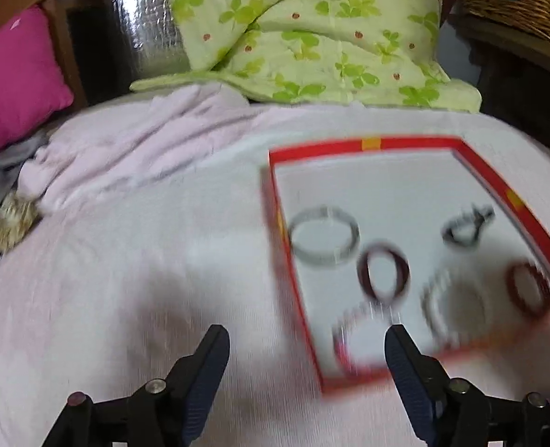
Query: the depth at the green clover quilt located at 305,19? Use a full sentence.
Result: From the lens, the green clover quilt located at 305,19 is about 59.1 cm away.
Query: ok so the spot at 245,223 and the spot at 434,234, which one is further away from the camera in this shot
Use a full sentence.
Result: Between the spot at 434,234 and the spot at 245,223, the one that lies farther from the camera is the spot at 245,223.
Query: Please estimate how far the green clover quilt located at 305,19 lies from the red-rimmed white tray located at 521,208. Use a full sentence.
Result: The distance separating the green clover quilt located at 305,19 and the red-rimmed white tray located at 521,208 is roughly 64.7 cm.
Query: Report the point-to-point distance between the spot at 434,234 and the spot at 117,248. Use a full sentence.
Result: distance from the spot at 434,234 to the spot at 117,248 is roughly 33.0 cm
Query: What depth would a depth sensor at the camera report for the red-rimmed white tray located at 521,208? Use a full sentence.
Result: The depth of the red-rimmed white tray located at 521,208 is 23.3 cm.
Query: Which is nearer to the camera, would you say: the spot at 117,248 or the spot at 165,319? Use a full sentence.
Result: Of the spot at 117,248 and the spot at 165,319, the shallower in depth is the spot at 165,319.
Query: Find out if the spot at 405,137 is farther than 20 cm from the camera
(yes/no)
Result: yes
